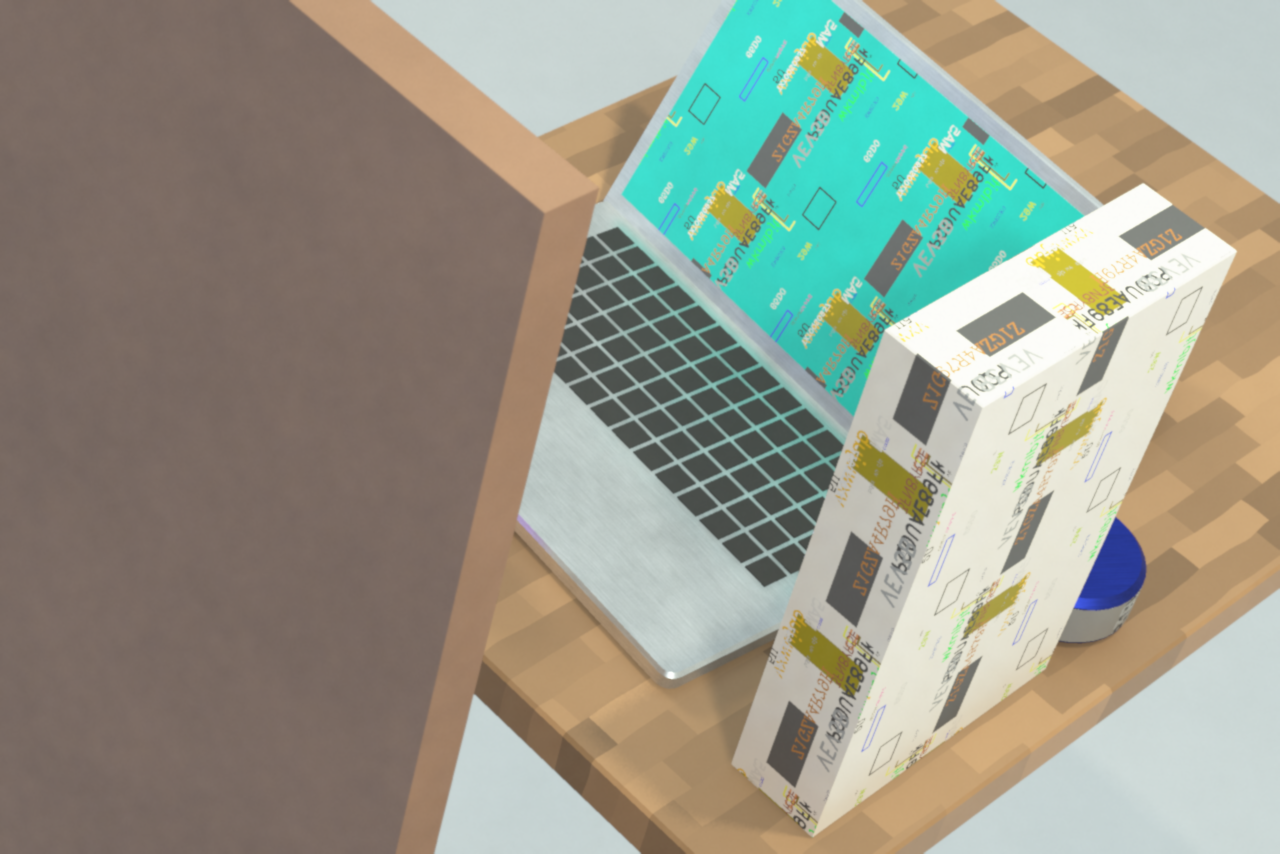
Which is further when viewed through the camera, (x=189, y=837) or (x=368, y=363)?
(x=189, y=837)

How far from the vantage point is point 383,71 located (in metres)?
0.746

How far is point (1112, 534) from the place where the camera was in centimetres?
149.8

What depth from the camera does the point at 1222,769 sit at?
96.40 inches

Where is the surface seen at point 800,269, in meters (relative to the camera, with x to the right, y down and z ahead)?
(0.090, -0.089, 1.567)

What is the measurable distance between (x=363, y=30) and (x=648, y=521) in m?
0.731

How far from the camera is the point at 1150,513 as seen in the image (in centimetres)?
157.0

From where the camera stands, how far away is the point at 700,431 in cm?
152.4

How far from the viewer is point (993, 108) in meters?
1.823

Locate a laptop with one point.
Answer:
[758,313]

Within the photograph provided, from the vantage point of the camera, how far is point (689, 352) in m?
1.569

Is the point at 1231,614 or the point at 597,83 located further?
the point at 597,83

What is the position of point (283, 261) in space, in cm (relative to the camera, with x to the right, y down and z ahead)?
(-10.4, -4.8, 81.3)

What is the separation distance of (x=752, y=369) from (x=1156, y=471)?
0.791 feet

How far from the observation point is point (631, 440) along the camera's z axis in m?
1.507

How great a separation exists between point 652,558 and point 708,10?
1.765m

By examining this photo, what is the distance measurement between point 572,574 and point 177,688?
48.2 centimetres
